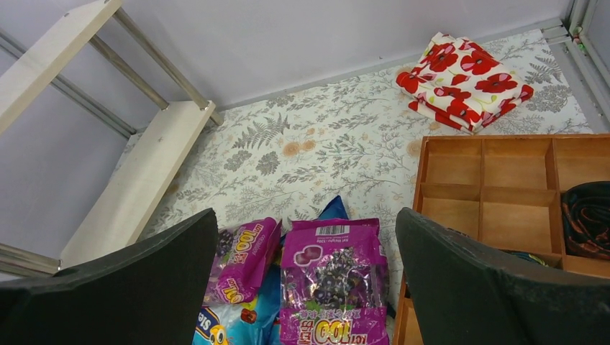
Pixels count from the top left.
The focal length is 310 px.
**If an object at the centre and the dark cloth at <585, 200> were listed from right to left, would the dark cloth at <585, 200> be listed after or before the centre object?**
before

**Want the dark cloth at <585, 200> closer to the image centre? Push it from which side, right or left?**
right

